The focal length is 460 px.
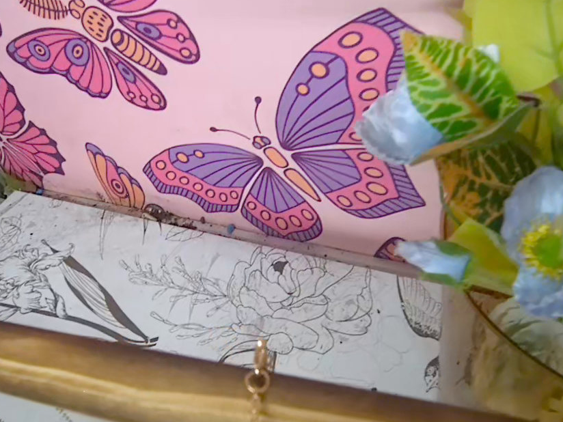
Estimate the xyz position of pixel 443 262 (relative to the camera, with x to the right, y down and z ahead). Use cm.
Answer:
(5.9, 1.8, 17.6)

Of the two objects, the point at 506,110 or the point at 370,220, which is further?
the point at 370,220

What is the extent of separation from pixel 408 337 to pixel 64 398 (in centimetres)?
32.0

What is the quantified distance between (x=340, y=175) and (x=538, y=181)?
0.255m

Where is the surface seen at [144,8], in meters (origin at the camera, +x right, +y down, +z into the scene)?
(-0.120, -0.163, 0.394)

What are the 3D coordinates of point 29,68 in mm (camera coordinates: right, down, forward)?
(-283, -148, 496)

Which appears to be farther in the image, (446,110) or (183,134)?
(183,134)

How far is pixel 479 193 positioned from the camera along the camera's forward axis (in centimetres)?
18.2

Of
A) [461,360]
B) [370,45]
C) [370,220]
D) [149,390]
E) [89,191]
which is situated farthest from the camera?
[89,191]

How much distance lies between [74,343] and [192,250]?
0.376 m

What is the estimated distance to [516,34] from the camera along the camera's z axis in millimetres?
168

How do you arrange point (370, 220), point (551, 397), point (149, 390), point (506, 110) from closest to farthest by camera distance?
point (149, 390), point (506, 110), point (551, 397), point (370, 220)

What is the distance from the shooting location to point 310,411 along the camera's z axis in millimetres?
91

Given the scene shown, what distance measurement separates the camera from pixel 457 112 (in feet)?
0.533

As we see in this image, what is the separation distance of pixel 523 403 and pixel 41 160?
1.977 ft

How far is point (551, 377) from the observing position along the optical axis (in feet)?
0.610

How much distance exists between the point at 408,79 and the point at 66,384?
5.40 inches

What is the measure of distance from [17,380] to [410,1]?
0.303 meters

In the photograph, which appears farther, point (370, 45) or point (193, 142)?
point (193, 142)

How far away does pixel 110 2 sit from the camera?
1.319 ft

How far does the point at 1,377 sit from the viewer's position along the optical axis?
4.44 inches

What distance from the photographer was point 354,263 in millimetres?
449

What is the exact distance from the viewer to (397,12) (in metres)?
0.321
